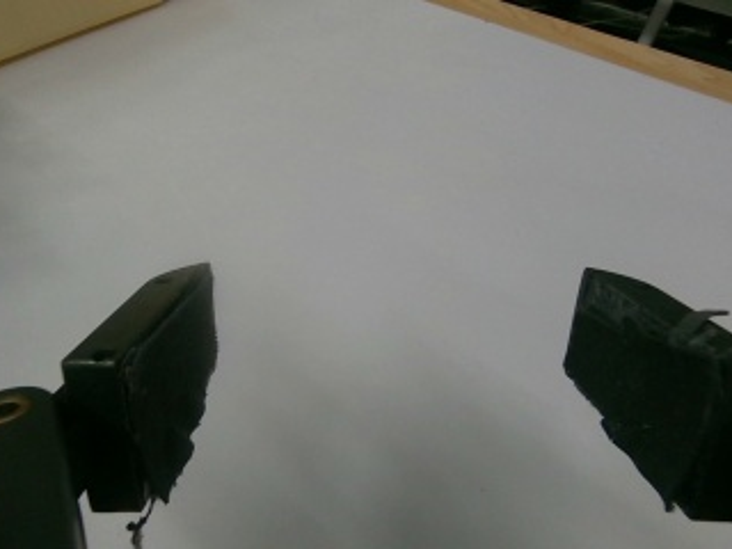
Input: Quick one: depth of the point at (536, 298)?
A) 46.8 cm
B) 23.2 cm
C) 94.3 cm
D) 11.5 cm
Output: B)
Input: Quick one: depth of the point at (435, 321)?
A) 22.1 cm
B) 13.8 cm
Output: A)
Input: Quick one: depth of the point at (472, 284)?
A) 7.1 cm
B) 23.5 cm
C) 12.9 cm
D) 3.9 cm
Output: B)
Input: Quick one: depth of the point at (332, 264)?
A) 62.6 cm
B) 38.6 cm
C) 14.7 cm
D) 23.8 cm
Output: D)
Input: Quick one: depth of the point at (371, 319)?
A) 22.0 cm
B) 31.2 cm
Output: A)
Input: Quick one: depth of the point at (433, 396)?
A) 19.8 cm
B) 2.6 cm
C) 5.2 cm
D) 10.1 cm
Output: A)
